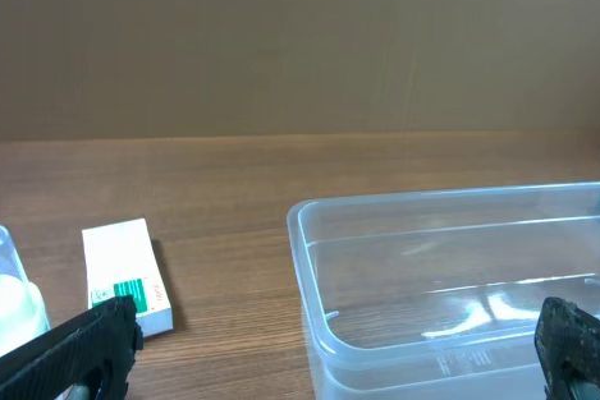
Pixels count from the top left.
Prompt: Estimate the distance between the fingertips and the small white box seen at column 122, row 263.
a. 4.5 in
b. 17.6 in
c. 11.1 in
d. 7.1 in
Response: c.

